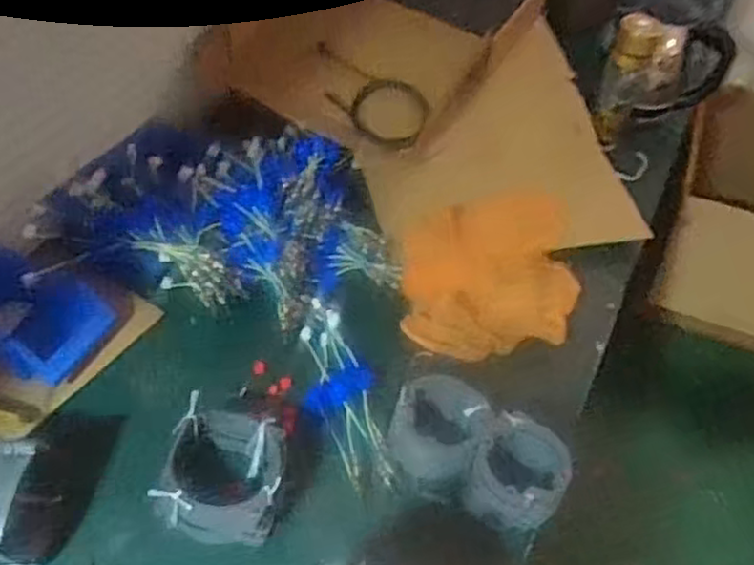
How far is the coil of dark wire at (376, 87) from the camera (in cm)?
111.1
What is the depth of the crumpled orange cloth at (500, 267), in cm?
98.4
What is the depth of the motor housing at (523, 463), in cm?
77.3
